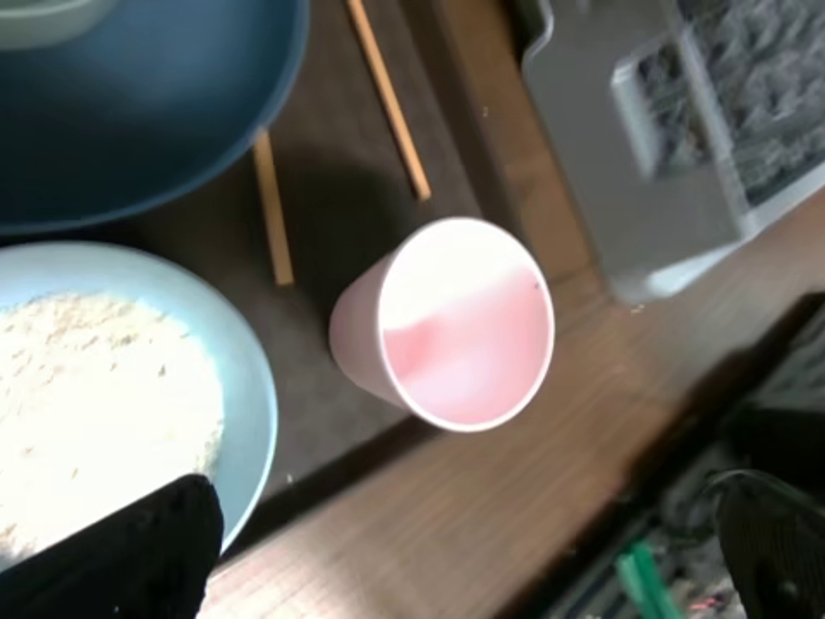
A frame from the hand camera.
* **gripper move toward the white bowl @ x=2, y=277:** Left: 14.0 cm; up: 0.8 cm; forward: 8.2 cm
